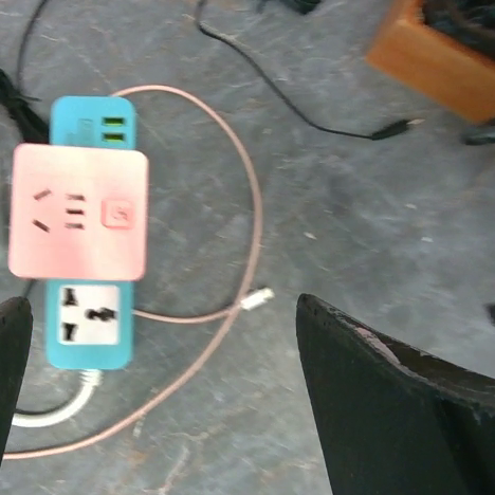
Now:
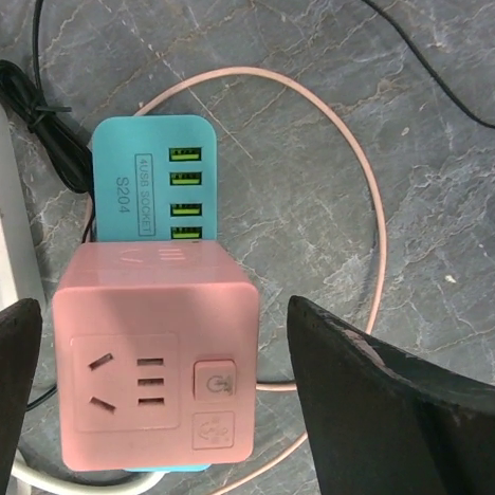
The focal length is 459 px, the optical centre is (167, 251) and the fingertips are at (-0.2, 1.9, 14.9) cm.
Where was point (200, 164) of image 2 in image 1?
[123, 128]
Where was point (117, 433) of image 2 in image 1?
[50, 246]
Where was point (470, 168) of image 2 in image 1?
[313, 157]
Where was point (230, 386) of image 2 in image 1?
[127, 216]
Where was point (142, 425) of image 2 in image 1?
[67, 242]
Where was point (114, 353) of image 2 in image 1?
[51, 189]
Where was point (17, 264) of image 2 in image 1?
out of view
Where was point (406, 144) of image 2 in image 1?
[268, 139]
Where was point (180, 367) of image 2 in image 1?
[95, 203]
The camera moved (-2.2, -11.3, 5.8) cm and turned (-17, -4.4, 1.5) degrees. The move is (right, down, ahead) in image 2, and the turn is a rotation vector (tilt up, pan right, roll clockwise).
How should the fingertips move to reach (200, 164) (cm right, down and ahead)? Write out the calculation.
Same point in image 1: (123, 128)
Lens distortion: small
Corrected for the turn = (123, 128) rotated by (17, 4.4, -1.5) degrees = (149, -34)
Disparity in y = -34 - 164 = -198 px
Pixels from centre = -34 - 251 = -285 px
Depth = (focal length * move down - pixels from centre * move ahead) / disparity = (459 * (-11.3) - (-285) * 5.8) / (-198) = (-5186.7 - (-1653)) / (-198) = -3533.7 / (-198) = 17.8 cm
Right of the camera = (x - centre x) * depth / focal length = (200 - 167) * 17.8 / 459 = 1.3 cm
Down from the camera = (y - centre y) * depth / focal length = (164 - 251) * 17.8 / 459 = -3.4 cm
From the fingertips = (right, down, depth) - fingertips = (1.3, -3.4, 17.8) - (-0.2, 1.9, 14.9) = (1.5, -5.3, 2.9) cm
If I closed now, would that point be between the fingertips? no
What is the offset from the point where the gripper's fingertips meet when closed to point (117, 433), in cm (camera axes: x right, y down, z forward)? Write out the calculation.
Same point in image 1: (50, 246)
Lens distortion: small
Corrected for the turn = (50, 246) rotated by (17, 4.4, -1.5) degrees = (81, 109)
Disparity in y = 109 - 433 = -324 px
Pixels from centre = 109 - 251 = -142 px
Depth = (focal length * move down - pixels from centre * move ahead) / disparity = (459 * (-11.3) - (-142) * 5.8) / (-324) = (-5186.7 - (-823.6)) / (-324) = -4363.1 / (-324) = 13.5 cm
Right of the camera = (x - centre x) * depth / focal length = (117 - 167) * 13.5 / 459 = -1.5 cm
Down from the camera = (y - centre y) * depth / focal length = (433 - 251) * 13.5 / 459 = 5.4 cm
From the fingertips = (right, down, depth) - fingertips = (-1.5, 5.4, 13.5) - (-0.2, 1.9, 14.9) = (-1.3, 3.5, -1.4) cm
If I closed now, would that point be between the fingertips? maybe
